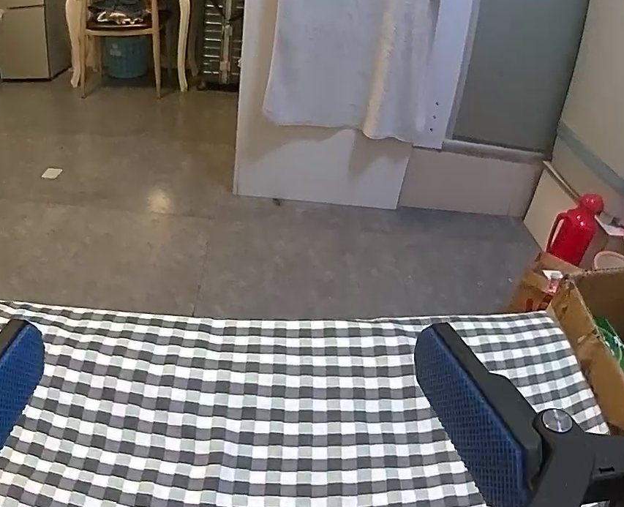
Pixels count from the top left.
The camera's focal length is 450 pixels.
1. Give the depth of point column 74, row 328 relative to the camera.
323 mm.
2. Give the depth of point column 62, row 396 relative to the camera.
274 mm.
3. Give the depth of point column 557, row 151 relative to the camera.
1504 mm.
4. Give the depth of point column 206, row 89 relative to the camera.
2414 mm.
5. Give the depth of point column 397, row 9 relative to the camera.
1172 mm.
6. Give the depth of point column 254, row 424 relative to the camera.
295 mm.
